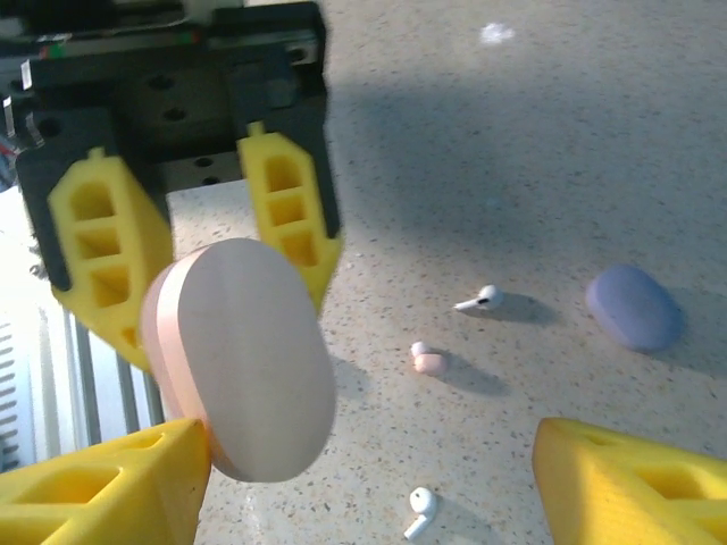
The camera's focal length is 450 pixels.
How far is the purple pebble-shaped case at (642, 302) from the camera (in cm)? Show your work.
True size ≈ 4.4 cm
Edge pixels: (611, 334), (660, 285)
Apparent size = sqrt((660 - 611)^2 + (334 - 285)^2) = 69 px
Distance = focal length * true size / apparent size = 450 * 4.4 / 69 = 28.7 cm
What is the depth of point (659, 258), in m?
0.315
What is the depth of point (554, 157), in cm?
34.9
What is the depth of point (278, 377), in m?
0.090
